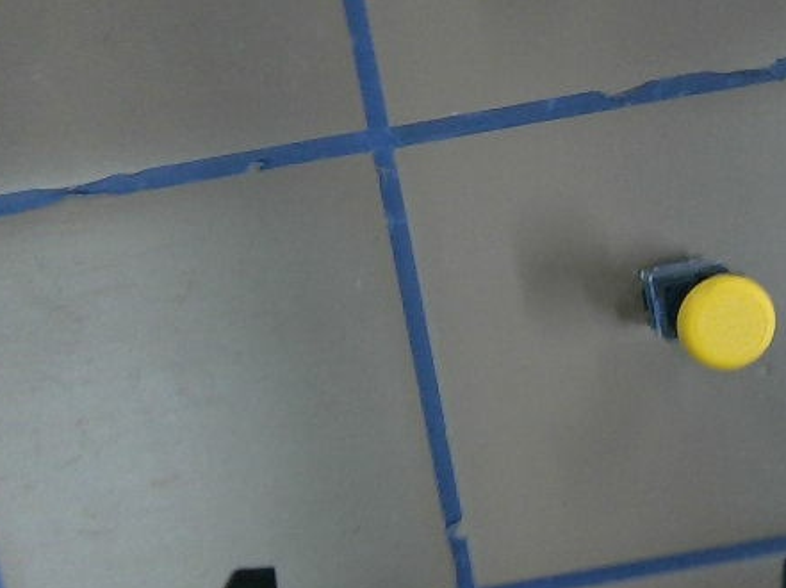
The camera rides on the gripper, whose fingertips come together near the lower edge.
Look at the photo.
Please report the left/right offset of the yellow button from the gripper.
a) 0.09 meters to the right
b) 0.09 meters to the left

a) 0.09 meters to the right

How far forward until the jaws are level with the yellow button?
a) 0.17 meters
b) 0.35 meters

a) 0.17 meters

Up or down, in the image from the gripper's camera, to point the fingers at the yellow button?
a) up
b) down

a) up

